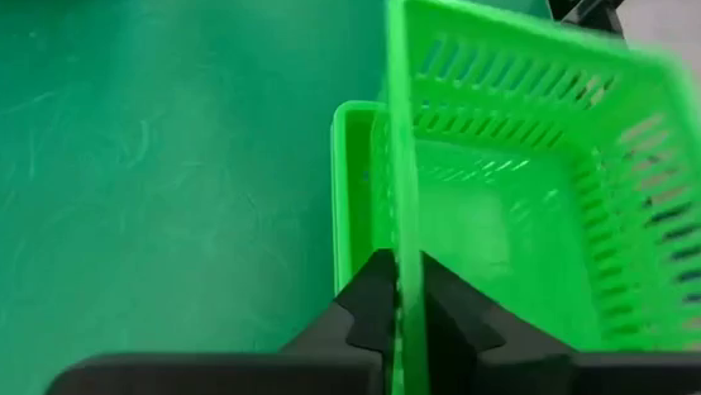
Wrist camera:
Need the closer of the surface at (440, 24) and the surface at (148, 291) to the camera.
surface at (440, 24)
Quick one: depth of the surface at (31, 265)? (Unit: mm) A rough figure will do.
181
Is it the surface at (516, 31) or the surface at (90, 91) that's closer to the camera?
surface at (516, 31)
Could you check if the surface at (162, 248) is closer to the camera than 82 mm? Answer yes or no.
no
How far is the surface at (181, 153) from where the picture was taken? (Unit: mm) A rough figure will do.
210
